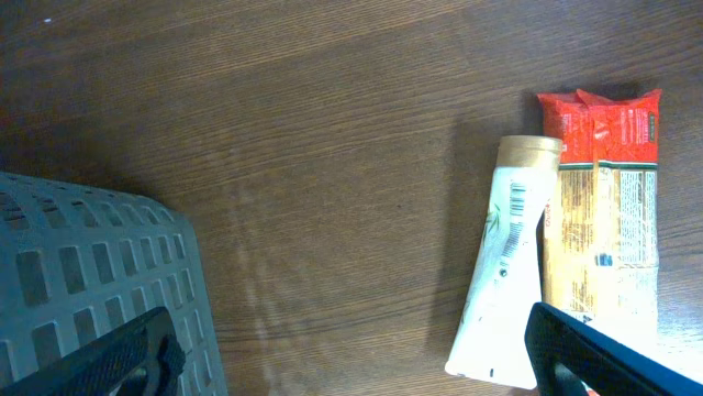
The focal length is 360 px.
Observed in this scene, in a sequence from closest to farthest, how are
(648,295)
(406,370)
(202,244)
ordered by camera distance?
(648,295), (406,370), (202,244)

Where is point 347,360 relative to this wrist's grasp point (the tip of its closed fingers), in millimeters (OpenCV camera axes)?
(-5, 123, 251)

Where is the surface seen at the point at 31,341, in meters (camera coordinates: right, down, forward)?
(-0.149, 0.066, 0.164)

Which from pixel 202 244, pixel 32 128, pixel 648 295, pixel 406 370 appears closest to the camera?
pixel 648 295

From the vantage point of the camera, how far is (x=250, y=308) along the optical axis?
358 millimetres

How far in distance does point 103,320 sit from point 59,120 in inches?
11.54

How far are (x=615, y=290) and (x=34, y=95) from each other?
1.969 ft

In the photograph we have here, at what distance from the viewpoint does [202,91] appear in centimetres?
36.4

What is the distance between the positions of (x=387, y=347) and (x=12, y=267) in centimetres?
28.3

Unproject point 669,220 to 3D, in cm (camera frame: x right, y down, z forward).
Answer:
(27.9, 1.9, 31.1)

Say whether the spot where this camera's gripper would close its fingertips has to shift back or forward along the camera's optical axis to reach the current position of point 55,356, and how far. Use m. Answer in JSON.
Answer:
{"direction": "forward", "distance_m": 0.078}

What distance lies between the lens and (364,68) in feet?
1.131

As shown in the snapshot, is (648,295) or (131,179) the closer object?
(648,295)

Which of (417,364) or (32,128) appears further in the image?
(32,128)

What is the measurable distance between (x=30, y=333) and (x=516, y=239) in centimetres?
31.3

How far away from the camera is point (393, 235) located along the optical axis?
34.1 centimetres

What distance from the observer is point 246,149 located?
0.359 meters

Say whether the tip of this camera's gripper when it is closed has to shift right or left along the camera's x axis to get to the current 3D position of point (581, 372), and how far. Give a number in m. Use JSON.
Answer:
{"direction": "right", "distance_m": 0.047}

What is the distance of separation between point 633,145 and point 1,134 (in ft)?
2.048

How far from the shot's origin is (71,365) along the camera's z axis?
0.065 m

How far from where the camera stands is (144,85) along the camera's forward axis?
372mm

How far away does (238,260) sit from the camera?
0.359 m

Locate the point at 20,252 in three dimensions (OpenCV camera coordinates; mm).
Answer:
(-159, 25, 168)

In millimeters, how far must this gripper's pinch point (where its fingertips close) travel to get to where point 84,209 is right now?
211

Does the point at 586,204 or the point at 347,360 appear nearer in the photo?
the point at 586,204

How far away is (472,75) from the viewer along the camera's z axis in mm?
332

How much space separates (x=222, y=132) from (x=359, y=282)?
20.4 cm
